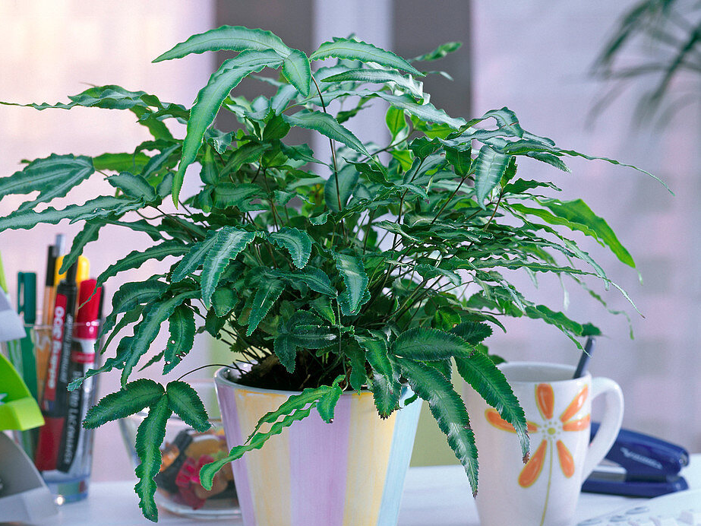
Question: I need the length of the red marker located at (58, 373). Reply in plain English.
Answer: I'd guess 5.6 inches.

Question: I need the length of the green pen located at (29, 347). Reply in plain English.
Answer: I'd guess 5.3 inches.

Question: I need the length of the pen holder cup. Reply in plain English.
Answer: I'd guess 5.0 inches.

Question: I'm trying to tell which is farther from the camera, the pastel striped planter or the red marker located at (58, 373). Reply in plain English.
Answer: The red marker is further away.

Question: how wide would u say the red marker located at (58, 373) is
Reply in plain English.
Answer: I'd say 0.6 inches.

